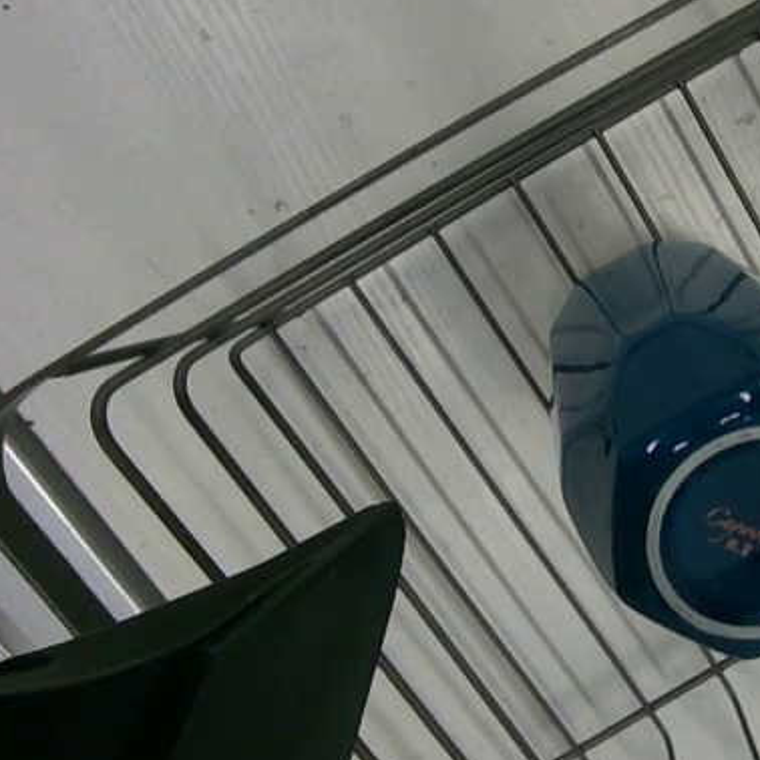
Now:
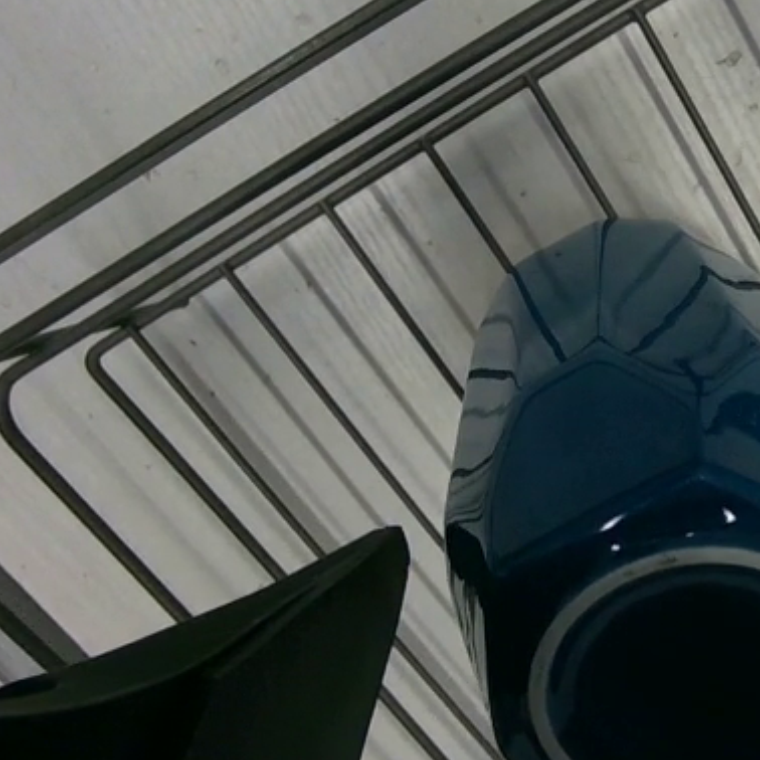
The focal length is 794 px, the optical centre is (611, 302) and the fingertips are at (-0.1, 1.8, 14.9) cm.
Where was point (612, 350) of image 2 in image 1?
[687, 315]
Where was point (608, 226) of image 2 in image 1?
[656, 245]
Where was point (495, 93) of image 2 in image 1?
[570, 143]
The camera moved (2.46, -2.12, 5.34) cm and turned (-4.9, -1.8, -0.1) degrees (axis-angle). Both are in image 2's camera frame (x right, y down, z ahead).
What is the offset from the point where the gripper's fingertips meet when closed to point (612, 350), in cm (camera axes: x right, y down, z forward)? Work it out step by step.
Same point in image 1: (687, 315)
Lens distortion: small
Without the rotation = (687, 315) rotated by (4.9, 1.8, 0.1) degrees = (713, 247)
Disparity in y = 247 - 350 = -103 px
Pixels from centre = 247 - 302 = -55 px
Depth = (focal length × move down - pixels from centre × move ahead) / disparity = (794 × (-2.12) - (-55) × 5.34) / (-103) = (-1683.28 - (-293.7)) / (-103) = -1389.58 / (-103) = 13.5 cm
Right of the camera = (x - centre x) × depth / focal length = (612 - 611) × 13.5 / 794 = 0.0 cm
Down from the camera = (y - centre y) × depth / focal length = (350 - 302) × 13.5 / 794 = 0.8 cm
From the fingertips = (right, down, depth) - fingertips = (0.0, 0.8, 13.5) - (-0.1, 1.8, 14.9) = (0.1, -1.0, -1.4) cm
Between the fingers? maybe
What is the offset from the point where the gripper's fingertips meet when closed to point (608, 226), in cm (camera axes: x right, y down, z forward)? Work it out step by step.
Same point in image 1: (656, 245)
Lens distortion: small
Without the rotation = (656, 245) rotated by (4.9, 1.8, 0.1) degrees = (682, 176)
Disparity in x = 682 - 608 = 74 px
Pixels from centre = 682 - 611 = 71 px
Depth = (focal length × move right - pixels from centre × move ahead) / disparity = (794 × 2.46 - 71 × 5.34) / 74 = (1953.24 - 379.14) / 74 = 1574.1 / 74 = 21.3 cm
Right of the camera = (x - centre x) × depth / focal length = (608 - 611) × 21.3 / 794 = -0.1 cm
Down from the camera = (y - centre y) × depth / focal length = (226 - 302) × 21.3 / 794 = -2.0 cm
From the fingertips = (right, down, depth) - fingertips = (-0.1, -2.0, 21.3) - (-0.1, 1.8, 14.9) = (0.0, -3.8, 6.4) cm
Between the fingers? no
